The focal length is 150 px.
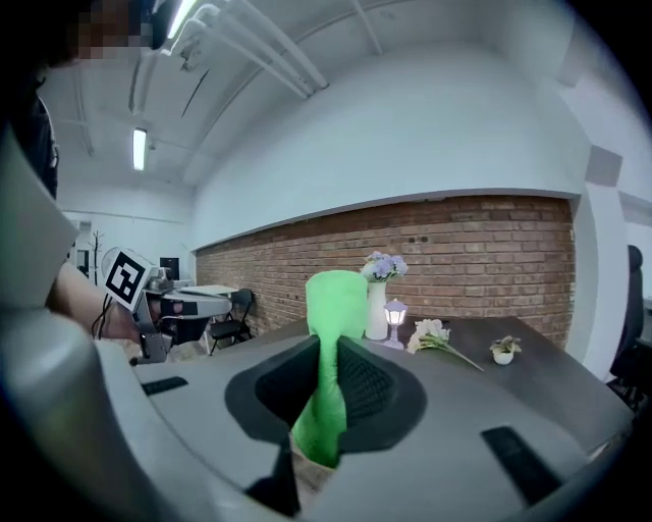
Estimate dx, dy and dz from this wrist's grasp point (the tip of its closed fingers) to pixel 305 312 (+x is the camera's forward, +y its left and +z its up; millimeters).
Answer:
(1112, 188, -358)

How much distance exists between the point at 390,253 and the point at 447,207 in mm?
426

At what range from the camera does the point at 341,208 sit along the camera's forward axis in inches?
37.06

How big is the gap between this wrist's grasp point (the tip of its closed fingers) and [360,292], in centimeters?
4.8

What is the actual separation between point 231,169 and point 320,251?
1.959m

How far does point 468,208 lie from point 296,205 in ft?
3.643

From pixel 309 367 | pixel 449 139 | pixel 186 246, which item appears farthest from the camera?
pixel 186 246

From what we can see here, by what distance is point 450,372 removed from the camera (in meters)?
0.305

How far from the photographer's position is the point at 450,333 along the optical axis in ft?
1.700

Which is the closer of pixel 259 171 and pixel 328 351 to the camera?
pixel 328 351

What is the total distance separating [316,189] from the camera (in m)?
1.009

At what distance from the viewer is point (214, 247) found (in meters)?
2.358

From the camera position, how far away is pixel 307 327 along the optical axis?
0.712m

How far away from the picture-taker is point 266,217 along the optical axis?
1.303 meters

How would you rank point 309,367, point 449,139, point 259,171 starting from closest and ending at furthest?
1. point 309,367
2. point 449,139
3. point 259,171

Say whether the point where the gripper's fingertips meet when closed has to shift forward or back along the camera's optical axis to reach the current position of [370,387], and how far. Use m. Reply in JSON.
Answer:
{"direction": "back", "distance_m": 0.042}

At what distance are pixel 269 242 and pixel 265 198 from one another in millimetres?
428

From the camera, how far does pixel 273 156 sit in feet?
4.214

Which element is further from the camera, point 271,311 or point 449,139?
point 271,311

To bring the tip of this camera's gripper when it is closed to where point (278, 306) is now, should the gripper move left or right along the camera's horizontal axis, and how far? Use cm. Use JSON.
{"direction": "left", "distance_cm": 47.1}

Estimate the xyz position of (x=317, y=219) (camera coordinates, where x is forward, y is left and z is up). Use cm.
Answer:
(117.2, 9.0, 33.3)

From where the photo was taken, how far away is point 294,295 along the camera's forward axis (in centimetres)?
128.2

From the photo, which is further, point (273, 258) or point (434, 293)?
point (273, 258)

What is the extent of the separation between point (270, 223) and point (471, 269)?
146.0cm

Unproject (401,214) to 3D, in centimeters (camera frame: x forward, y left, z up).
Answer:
(84.8, -43.7, 28.6)

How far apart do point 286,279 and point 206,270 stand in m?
2.458

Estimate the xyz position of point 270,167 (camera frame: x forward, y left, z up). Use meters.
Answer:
(1.300, 0.566, 0.918)
